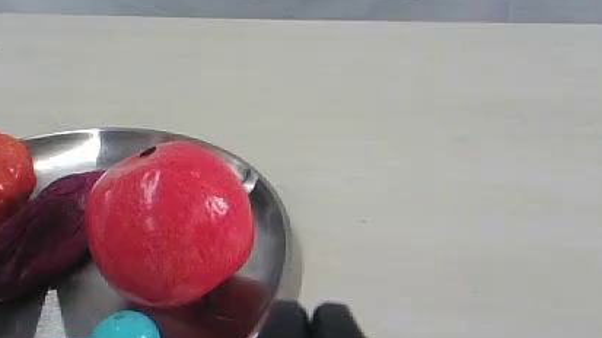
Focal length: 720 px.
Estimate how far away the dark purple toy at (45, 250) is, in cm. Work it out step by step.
Actual size ≈ 4.2 cm
Opposite edges: (16, 213), (65, 275)
Size in the image = √((65 - 16)² + (275 - 213)²) = 79 px
Distance = focal length × actual size / size in the image = 720 × 4.2 / 79 = 38.3 cm
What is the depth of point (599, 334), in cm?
34.2
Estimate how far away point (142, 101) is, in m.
0.565
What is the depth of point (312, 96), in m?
0.552
